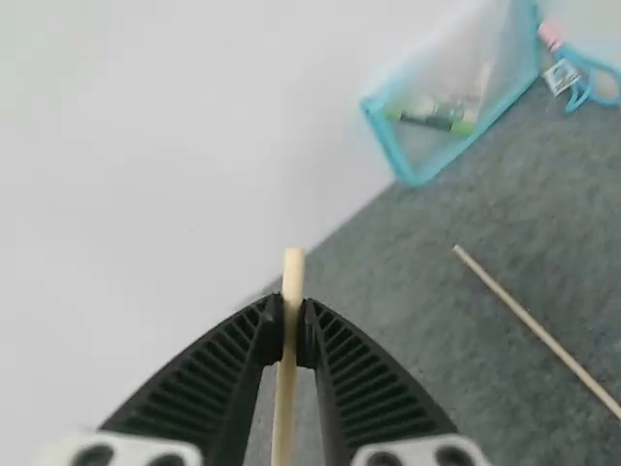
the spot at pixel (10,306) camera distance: 39 centimeters
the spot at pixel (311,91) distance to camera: 42 centimeters
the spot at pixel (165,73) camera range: 35 centimeters
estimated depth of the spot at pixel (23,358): 42 centimeters
